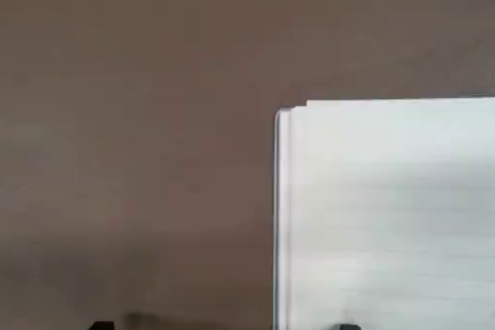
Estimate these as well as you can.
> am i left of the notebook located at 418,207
yep
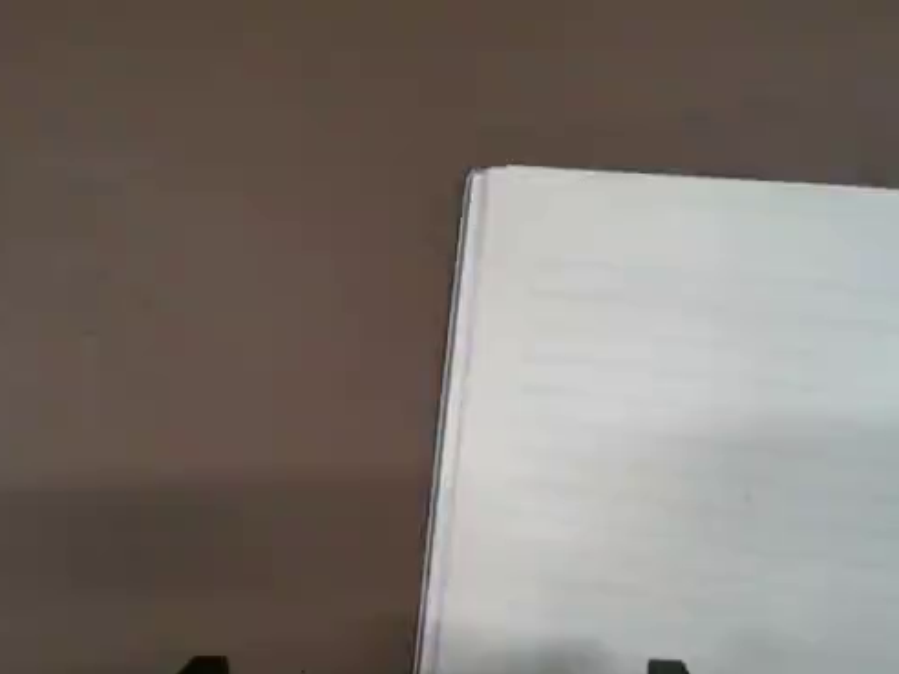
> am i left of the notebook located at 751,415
yep
